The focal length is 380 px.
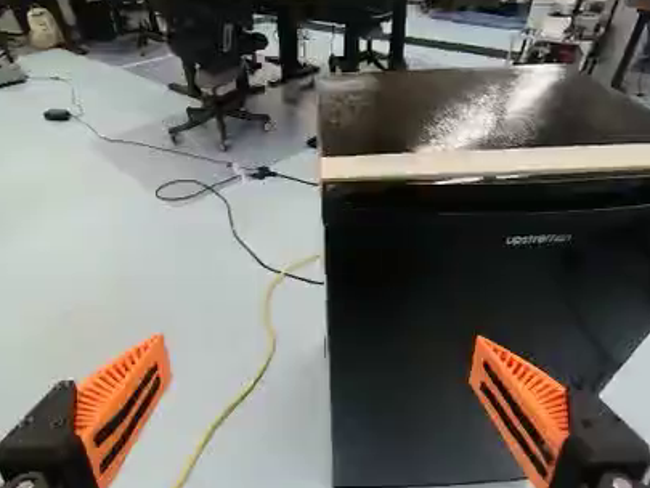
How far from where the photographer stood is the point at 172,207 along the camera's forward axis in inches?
71.82

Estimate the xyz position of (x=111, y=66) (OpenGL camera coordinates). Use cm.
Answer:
(-214.5, 177.3, -390.7)

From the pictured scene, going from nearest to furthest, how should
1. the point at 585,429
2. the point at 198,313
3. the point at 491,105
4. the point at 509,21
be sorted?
the point at 585,429 → the point at 491,105 → the point at 198,313 → the point at 509,21

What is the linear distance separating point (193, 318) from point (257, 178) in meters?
0.957

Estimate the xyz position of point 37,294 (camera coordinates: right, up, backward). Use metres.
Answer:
(-1.057, -0.189, -1.379)

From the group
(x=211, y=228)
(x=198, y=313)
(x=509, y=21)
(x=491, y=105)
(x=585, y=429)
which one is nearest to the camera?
(x=585, y=429)

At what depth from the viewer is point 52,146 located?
2.419 metres

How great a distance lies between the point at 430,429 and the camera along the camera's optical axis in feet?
2.260

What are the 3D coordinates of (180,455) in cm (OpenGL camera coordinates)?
(-36.0, -52.9, -91.8)

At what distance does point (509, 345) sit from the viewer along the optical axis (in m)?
0.541

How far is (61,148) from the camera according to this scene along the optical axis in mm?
2395

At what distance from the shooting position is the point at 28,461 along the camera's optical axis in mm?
100

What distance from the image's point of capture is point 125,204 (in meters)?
1.856

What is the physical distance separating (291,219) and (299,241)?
0.571ft

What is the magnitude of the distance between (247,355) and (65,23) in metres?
5.397

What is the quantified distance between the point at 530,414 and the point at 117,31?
19.642 feet

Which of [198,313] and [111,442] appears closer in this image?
[111,442]

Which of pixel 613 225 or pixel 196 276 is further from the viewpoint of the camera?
pixel 196 276

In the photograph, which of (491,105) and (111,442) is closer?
(111,442)

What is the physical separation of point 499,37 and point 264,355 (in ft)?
15.574

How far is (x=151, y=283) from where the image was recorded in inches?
55.57

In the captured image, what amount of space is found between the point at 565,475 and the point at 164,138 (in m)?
2.685

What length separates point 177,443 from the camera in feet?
3.086
